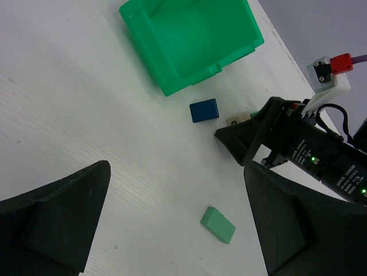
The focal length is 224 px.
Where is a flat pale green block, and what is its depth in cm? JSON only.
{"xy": [218, 224], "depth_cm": 33.4}
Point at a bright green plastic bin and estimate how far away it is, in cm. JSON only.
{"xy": [192, 40], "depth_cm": 36.1}
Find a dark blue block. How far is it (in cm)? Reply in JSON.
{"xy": [204, 110], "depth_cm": 34.2}
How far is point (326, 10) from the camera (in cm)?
48.2
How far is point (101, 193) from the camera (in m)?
0.14
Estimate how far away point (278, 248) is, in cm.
9.6
